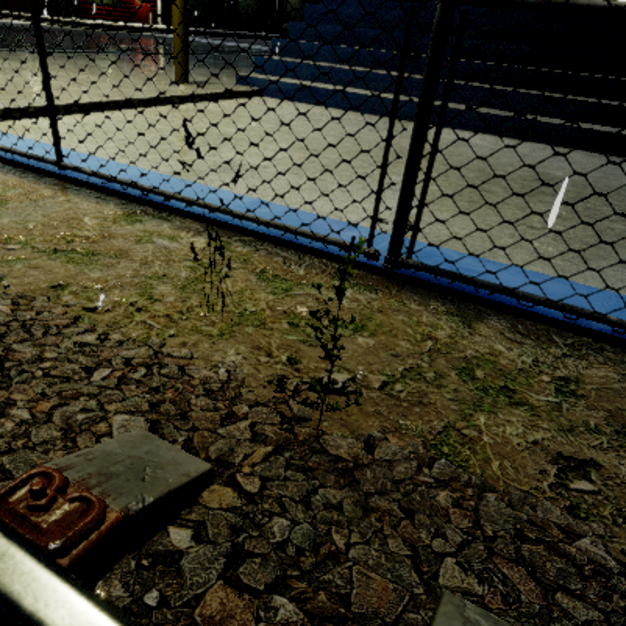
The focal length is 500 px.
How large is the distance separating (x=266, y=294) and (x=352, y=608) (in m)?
1.47

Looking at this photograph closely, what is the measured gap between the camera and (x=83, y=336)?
1.67 metres

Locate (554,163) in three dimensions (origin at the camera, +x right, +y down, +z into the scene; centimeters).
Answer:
(244, -148, 540)

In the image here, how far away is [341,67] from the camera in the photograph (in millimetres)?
7777

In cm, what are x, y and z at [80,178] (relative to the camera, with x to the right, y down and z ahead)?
(-149, -84, 325)

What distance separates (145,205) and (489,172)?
308 centimetres

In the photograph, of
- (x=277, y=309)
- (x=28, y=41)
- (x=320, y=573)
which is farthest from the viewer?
(x=28, y=41)

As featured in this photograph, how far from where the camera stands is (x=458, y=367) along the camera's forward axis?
5.98 feet

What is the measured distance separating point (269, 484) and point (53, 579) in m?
0.65

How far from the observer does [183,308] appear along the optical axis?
1.99 m

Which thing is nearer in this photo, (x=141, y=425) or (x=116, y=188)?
(x=141, y=425)

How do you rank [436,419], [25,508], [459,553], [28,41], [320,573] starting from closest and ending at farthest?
[25,508]
[320,573]
[459,553]
[436,419]
[28,41]

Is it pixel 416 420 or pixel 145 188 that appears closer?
pixel 416 420

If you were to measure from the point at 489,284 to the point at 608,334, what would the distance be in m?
0.50

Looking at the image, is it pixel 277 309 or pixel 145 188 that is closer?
pixel 277 309

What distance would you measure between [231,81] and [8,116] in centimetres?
446

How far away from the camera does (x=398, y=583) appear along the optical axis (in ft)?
3.06

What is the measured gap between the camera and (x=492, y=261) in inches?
106

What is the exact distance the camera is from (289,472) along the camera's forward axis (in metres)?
1.21

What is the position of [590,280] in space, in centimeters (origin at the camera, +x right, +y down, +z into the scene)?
(138, -15, 260)

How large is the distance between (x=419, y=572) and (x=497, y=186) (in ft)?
12.4

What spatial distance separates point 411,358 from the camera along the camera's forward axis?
1843 millimetres

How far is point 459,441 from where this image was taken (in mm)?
1461
